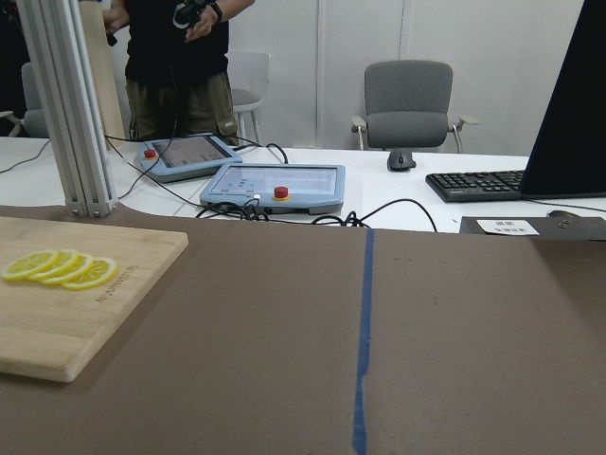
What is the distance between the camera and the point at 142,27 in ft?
4.76

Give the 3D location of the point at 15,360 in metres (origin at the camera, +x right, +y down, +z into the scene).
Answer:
(-0.239, 0.112, 0.362)

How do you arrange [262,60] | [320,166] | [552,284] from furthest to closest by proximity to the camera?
[262,60] > [320,166] > [552,284]

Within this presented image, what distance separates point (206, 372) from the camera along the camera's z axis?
1.224 feet

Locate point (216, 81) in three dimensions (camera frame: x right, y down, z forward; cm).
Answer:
(-31.7, -52.0, 158.1)

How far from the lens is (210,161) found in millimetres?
1081

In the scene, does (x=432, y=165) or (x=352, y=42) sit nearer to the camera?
(x=432, y=165)

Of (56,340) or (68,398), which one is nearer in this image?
(68,398)

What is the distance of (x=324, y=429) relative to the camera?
323 millimetres

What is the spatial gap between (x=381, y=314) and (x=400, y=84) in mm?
1937

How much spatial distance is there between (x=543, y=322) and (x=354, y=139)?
2144 mm

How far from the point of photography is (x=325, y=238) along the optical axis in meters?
0.58

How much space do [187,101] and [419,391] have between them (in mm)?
1446

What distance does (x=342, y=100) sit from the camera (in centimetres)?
240.4

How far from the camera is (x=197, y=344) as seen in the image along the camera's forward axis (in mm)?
404

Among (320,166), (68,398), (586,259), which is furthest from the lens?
(320,166)

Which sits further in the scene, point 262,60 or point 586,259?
point 262,60

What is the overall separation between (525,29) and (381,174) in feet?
5.34

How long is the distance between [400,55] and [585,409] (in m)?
2.20

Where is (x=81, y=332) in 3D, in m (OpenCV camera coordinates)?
(-0.199, 0.095, 0.391)

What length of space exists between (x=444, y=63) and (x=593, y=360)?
203.7cm

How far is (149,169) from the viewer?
1.04 metres

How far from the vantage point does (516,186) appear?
963mm
